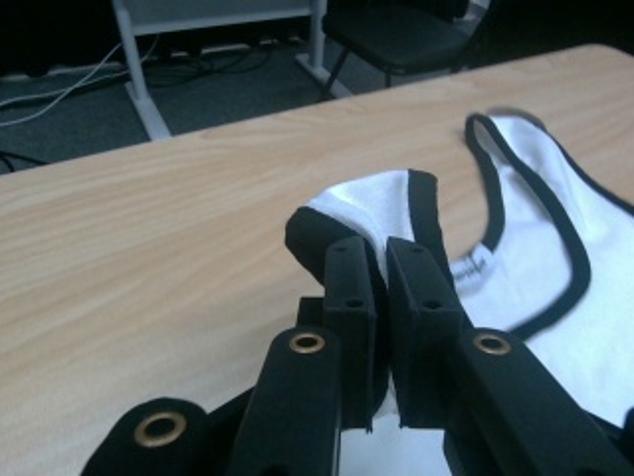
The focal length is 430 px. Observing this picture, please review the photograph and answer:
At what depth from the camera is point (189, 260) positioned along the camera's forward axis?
0.22 m

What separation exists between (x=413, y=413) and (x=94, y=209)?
0.727ft

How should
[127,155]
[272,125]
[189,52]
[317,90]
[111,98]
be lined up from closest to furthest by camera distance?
[127,155], [272,125], [111,98], [317,90], [189,52]

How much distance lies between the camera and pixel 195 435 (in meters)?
0.06

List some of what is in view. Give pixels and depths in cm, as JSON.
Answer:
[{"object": "neckline", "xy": [545, 238], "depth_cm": 24.3}]

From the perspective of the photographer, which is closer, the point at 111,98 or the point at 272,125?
the point at 272,125

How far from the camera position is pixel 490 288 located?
0.22 meters

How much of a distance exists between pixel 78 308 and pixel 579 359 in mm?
229

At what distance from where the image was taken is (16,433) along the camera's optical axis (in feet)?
0.52

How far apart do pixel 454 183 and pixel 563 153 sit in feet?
0.28

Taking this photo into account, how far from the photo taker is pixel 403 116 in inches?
13.28

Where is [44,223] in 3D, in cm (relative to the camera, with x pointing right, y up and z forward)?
(-14.5, 0.8, 23.3)

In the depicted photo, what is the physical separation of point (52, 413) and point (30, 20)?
1.88 metres

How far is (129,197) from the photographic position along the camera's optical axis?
0.823 ft

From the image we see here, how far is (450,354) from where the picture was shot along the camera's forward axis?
0.07m

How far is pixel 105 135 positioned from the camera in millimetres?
1483

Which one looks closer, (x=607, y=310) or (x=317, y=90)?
(x=607, y=310)

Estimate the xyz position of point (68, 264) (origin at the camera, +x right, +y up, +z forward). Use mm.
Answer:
(-122, -13, 214)
